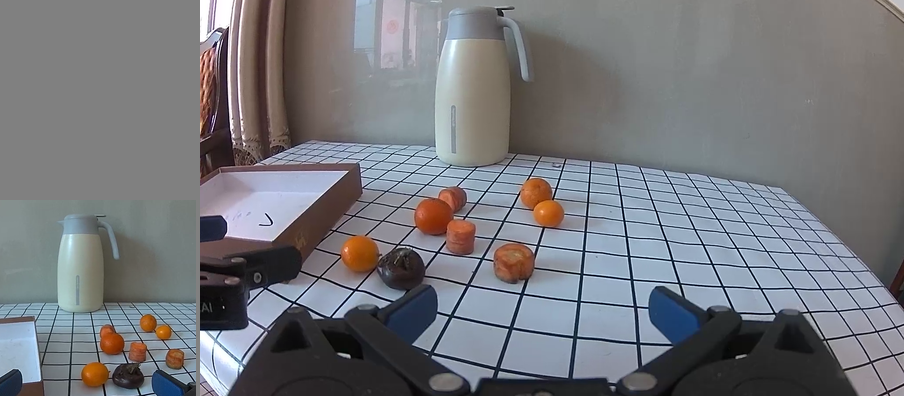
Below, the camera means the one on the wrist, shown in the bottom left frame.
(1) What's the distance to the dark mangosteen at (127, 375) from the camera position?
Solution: about 0.260 m
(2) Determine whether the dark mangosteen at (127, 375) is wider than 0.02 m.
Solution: yes
